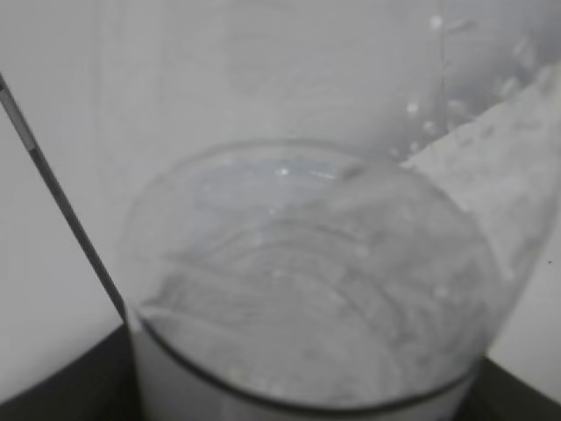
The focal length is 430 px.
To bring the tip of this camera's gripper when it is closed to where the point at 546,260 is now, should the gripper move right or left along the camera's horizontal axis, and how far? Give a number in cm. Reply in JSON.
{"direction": "right", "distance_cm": 16.5}

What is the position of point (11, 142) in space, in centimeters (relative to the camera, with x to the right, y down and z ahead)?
(-14.6, -2.9, 23.7)

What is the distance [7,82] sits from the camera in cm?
22.5

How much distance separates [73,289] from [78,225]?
0.05 meters

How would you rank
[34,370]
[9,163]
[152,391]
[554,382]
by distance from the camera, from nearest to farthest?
[152,391] < [554,382] < [9,163] < [34,370]

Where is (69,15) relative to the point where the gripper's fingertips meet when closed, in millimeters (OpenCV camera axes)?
(-117, -133, 117)

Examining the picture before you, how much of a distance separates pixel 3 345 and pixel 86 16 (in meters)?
0.21

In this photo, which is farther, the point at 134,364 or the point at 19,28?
the point at 19,28

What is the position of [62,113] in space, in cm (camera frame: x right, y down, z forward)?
(-12.4, -4.7, 24.7)

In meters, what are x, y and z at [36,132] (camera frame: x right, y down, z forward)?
(-0.135, -0.036, 0.241)

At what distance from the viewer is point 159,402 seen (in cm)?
7.8

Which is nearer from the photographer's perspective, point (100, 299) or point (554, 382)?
point (554, 382)

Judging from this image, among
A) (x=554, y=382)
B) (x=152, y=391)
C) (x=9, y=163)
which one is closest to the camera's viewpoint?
(x=152, y=391)

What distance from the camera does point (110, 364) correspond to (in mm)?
80

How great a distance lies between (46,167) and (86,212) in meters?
0.04

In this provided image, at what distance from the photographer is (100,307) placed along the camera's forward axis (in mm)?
300

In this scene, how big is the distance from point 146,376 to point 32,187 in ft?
0.70

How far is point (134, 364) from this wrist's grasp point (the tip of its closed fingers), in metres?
0.05

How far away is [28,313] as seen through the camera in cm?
27.5

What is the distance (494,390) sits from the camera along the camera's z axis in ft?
0.24

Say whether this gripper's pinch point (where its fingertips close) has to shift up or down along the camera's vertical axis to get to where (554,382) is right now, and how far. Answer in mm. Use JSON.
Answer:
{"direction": "down", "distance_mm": 53}

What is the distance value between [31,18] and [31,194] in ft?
0.31

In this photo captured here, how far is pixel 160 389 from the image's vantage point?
80 millimetres

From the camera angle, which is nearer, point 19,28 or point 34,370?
point 19,28

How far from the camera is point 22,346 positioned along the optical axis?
27.9cm

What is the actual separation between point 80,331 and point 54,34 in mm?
191

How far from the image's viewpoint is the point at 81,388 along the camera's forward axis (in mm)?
72
